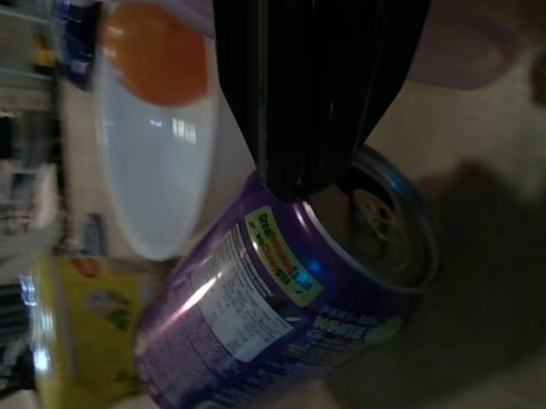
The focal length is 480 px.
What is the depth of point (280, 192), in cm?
9.8
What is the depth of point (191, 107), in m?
0.301
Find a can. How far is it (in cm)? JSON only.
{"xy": [287, 288], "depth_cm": 12.9}
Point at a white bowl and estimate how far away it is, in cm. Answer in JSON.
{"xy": [179, 164], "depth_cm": 30.6}
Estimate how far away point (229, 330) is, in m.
0.146
